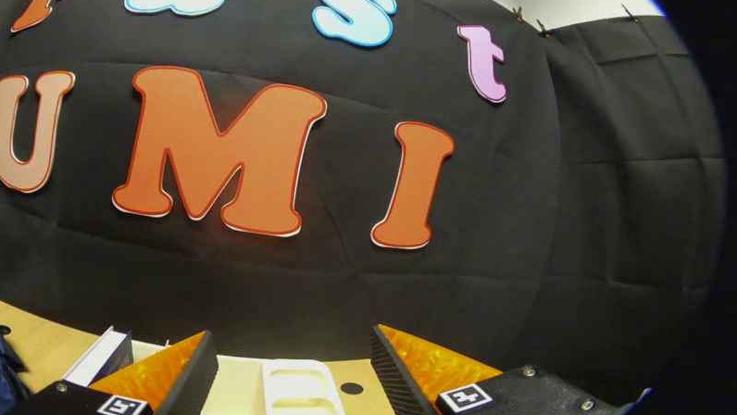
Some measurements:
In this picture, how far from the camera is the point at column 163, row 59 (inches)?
15.5
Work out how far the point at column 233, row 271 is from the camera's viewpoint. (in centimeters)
53.3
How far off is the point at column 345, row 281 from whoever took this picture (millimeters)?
641
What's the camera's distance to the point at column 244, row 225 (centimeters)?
51.6
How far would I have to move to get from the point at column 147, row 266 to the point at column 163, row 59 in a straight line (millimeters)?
470
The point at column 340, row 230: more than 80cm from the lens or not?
No
